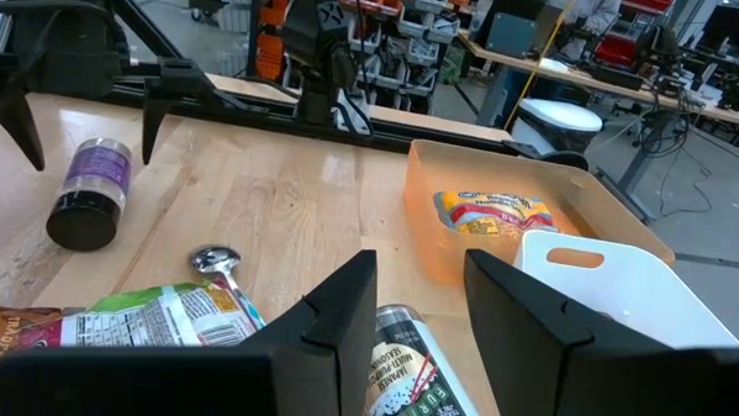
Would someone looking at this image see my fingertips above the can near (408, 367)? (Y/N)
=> Y
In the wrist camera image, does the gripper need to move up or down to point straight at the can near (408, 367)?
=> down
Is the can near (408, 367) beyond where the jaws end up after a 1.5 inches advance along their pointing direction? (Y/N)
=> Y
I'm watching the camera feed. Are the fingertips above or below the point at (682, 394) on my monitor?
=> above
